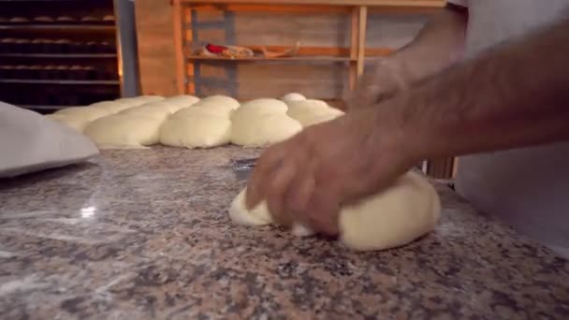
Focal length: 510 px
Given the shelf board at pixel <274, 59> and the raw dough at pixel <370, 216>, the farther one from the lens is the shelf board.
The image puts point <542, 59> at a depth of 0.45 m.
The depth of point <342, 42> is 2.36 m.
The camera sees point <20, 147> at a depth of 0.75 m.
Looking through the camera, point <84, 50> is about 2.25 m away.
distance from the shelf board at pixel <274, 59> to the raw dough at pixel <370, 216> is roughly 1.68 m
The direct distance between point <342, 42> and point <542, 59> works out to 1.96 m.
